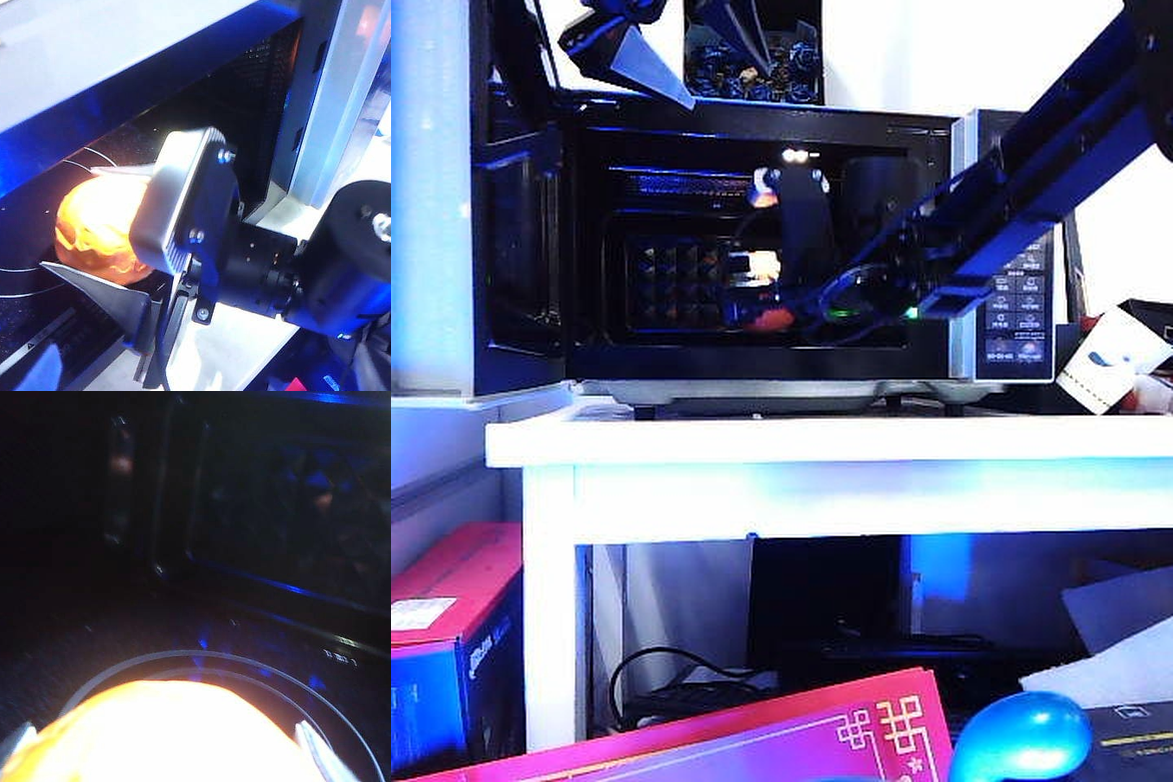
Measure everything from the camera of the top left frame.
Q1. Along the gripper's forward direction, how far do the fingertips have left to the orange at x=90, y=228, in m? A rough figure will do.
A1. About 0.13 metres

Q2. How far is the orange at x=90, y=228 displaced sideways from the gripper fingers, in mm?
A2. Left: 86 millimetres

